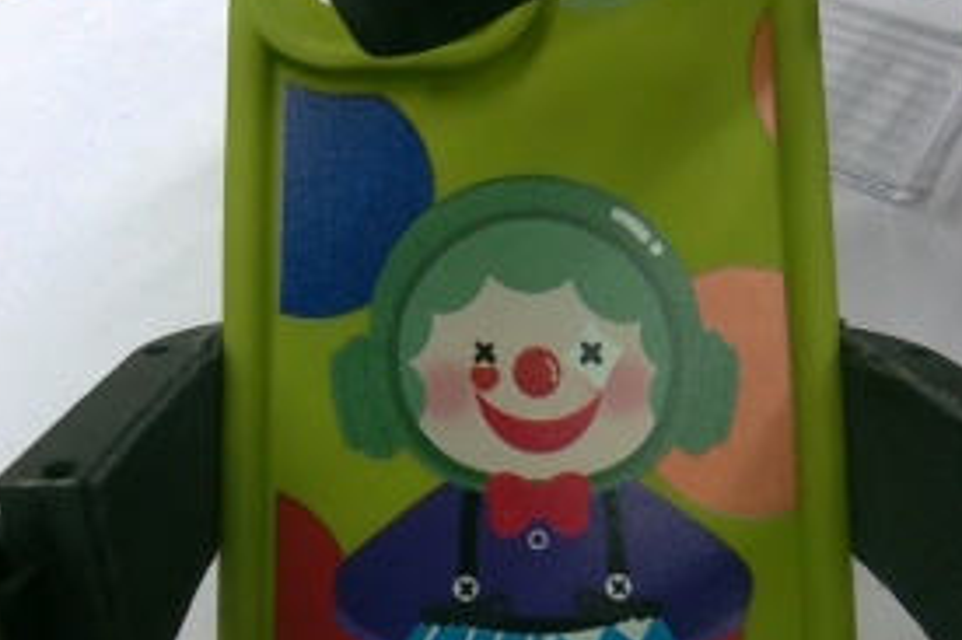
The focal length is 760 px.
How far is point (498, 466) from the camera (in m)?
0.08
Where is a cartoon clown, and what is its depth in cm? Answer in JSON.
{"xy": [540, 592], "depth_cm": 8.2}
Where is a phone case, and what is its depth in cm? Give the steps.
Location: (536, 522)
Edge pixels: (225, 314), (834, 314)
Apparent size = 834 − 225 = 609 px
Actual size ≈ 6.8 cm
Distance from the camera = focal length × actual size / apparent size = 760 × 6.8 / 609 = 8.5 cm
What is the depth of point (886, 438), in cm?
7.9
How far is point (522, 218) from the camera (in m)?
0.09
